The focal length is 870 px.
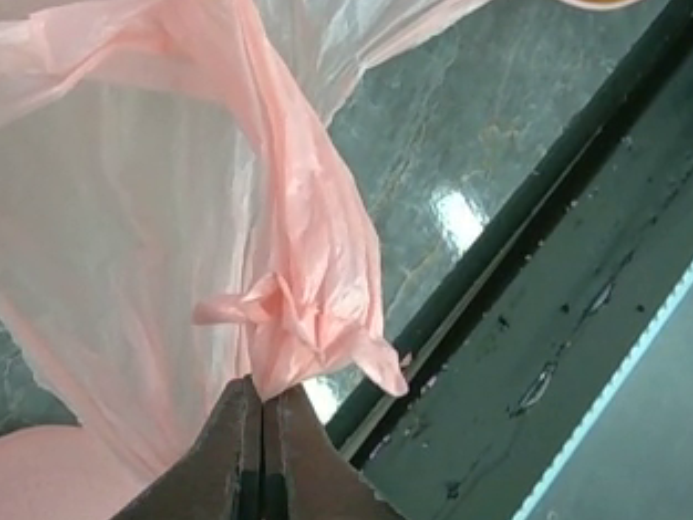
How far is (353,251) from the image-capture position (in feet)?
0.477

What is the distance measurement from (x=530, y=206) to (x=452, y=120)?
0.281ft

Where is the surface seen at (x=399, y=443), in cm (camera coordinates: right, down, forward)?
(2.6, 9.3, 44.1)

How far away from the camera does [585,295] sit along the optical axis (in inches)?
20.29

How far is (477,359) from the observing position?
46.7 cm

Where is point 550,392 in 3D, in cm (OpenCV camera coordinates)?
(11.6, 7.6, 50.6)

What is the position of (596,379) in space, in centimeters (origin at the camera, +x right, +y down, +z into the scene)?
(14.9, 7.2, 53.3)

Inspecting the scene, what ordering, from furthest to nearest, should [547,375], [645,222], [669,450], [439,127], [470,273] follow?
[669,450] → [645,222] → [547,375] → [470,273] → [439,127]

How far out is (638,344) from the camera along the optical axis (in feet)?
1.823

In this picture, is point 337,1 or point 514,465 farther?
point 514,465

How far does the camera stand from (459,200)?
44.1 cm

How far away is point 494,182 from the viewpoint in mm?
455

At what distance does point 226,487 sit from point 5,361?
240mm

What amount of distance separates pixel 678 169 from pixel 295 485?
0.510 metres

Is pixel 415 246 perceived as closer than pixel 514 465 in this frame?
Yes

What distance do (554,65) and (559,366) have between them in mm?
168

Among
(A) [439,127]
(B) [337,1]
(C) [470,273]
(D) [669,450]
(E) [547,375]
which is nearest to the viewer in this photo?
(B) [337,1]

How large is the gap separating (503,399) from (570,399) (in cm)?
5.8

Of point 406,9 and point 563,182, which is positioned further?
point 563,182

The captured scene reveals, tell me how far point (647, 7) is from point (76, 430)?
1.293 feet

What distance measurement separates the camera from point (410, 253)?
0.426 metres

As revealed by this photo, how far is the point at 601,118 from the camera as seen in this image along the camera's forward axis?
523 mm

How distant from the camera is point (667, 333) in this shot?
1.892 ft
